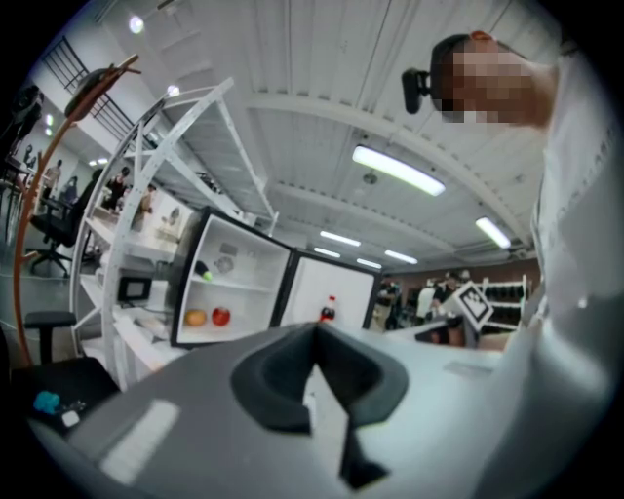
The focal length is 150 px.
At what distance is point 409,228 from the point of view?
10.543 feet

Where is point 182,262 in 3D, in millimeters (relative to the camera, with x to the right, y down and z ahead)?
(-401, 40, 361)

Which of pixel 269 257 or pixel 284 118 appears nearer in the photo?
pixel 269 257

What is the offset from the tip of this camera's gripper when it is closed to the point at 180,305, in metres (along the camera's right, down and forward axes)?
(-0.399, 0.111, 0.219)

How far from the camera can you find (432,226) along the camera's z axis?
285.0 cm

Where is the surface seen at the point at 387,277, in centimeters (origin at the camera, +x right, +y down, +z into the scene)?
(289.4, 108.7, 537.4)

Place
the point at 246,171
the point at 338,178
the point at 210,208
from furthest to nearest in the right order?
the point at 338,178 → the point at 246,171 → the point at 210,208

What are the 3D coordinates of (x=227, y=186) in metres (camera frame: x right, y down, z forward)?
(-1.035, -0.759, 1.535)

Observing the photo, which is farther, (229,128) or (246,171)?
(246,171)

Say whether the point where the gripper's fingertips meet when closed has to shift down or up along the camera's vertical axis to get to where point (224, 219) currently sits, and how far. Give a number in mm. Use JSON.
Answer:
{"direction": "up", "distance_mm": 149}

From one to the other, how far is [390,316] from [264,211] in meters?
3.989

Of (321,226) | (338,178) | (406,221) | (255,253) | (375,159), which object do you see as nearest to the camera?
(255,253)

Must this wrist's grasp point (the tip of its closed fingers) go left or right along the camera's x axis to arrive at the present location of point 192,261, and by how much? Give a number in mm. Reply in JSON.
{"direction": "left", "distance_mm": 361}

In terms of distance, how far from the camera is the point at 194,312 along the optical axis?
0.431 metres

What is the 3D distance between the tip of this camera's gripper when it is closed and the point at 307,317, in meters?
0.540

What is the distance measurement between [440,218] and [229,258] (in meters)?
3.620

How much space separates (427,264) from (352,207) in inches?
156.90

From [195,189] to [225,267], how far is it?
589 mm

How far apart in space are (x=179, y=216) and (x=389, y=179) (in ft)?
16.414

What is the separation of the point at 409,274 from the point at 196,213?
21.033 feet

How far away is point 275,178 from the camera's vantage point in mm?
2958

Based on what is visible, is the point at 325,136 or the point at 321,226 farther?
the point at 321,226

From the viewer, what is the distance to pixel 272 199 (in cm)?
374.4

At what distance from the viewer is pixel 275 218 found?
231.8cm

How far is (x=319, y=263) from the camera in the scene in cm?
64.3

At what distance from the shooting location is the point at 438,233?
301.1cm

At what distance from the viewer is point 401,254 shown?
4601 mm
